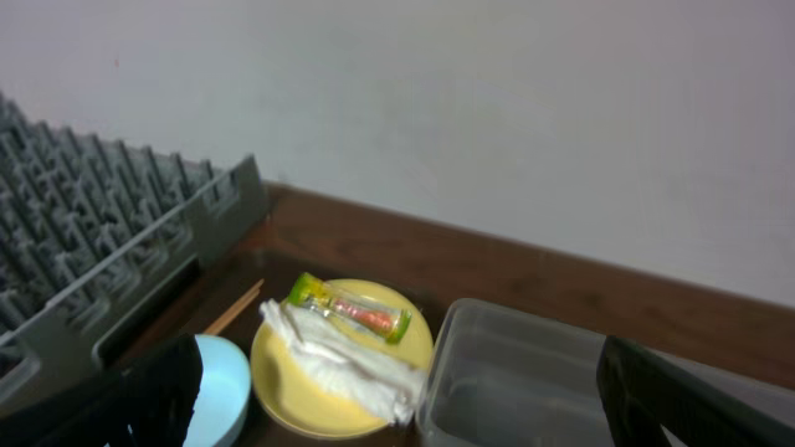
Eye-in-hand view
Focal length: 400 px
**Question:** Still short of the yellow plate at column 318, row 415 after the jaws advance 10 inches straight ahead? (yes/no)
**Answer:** no

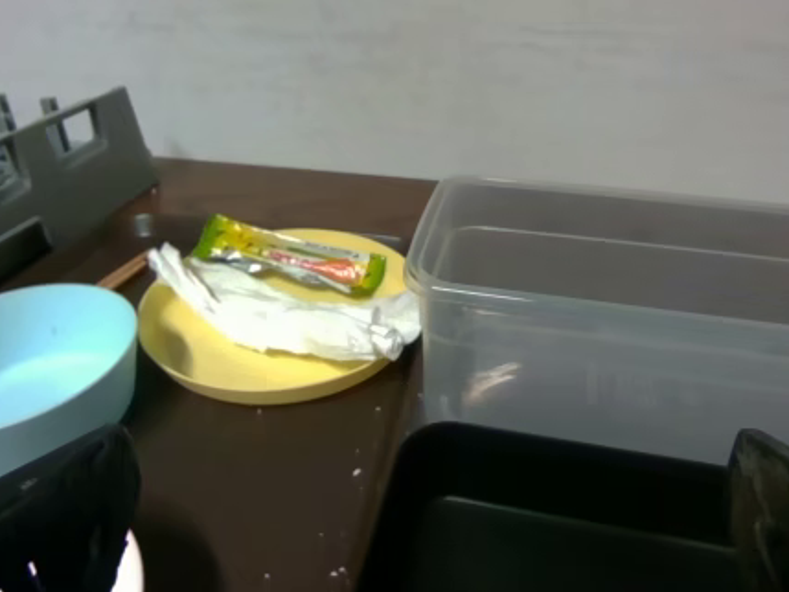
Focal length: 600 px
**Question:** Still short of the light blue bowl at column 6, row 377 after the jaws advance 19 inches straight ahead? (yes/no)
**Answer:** no

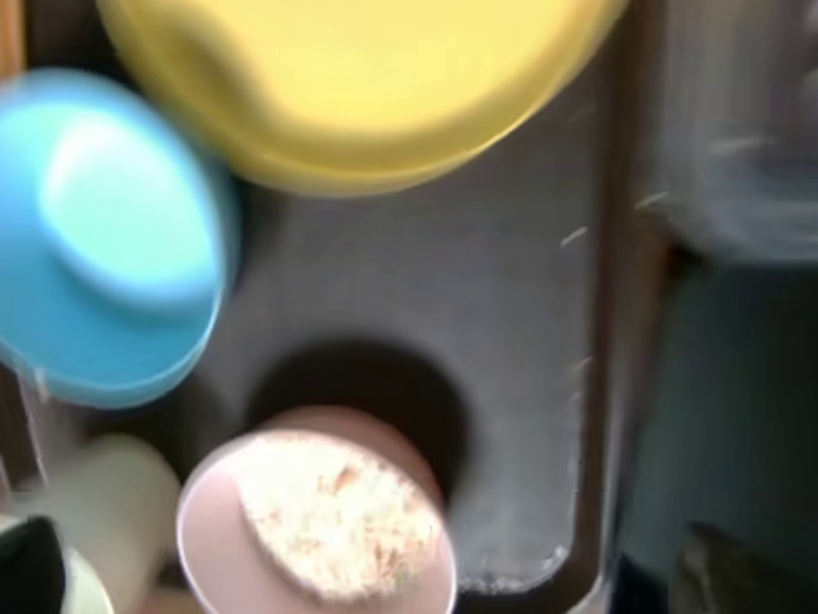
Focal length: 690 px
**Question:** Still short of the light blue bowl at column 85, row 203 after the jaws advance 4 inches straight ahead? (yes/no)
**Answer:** yes

